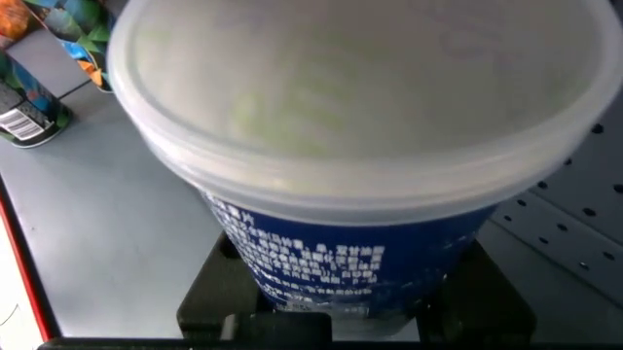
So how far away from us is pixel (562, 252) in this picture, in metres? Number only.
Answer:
0.189
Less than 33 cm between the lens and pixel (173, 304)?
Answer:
Yes
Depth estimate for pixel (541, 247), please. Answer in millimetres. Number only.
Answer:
199
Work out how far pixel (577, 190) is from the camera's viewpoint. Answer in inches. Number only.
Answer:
6.2
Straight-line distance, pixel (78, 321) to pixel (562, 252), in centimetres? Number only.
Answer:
31.8
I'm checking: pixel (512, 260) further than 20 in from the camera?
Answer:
No
